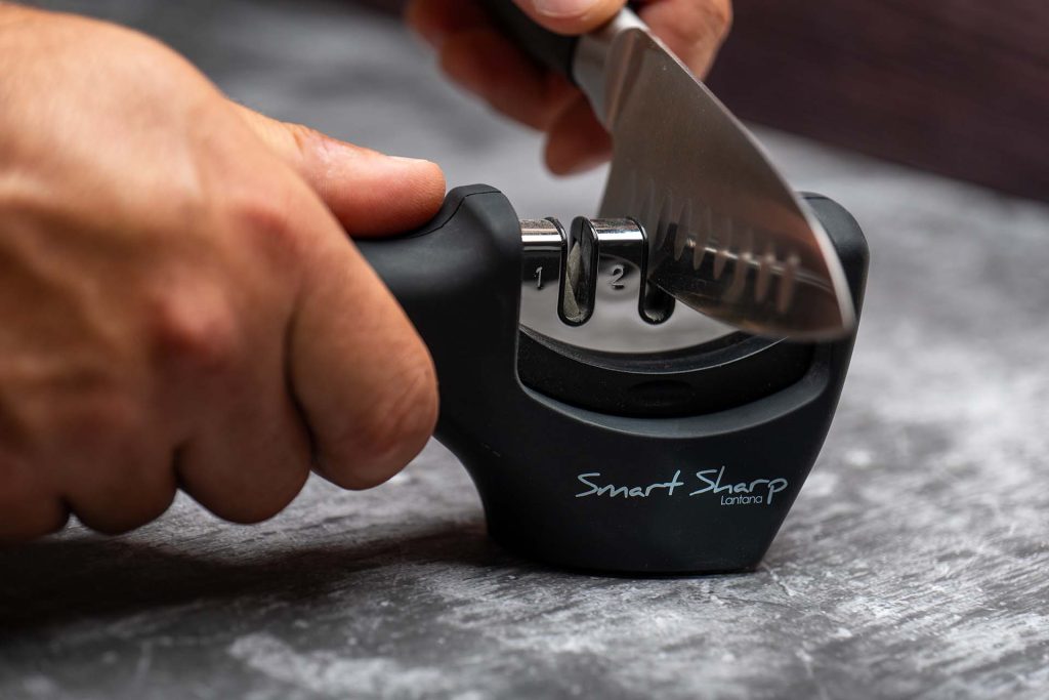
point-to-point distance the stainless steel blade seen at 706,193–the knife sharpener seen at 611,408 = 5.5 centimeters
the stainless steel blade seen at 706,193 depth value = 39.4 centimeters
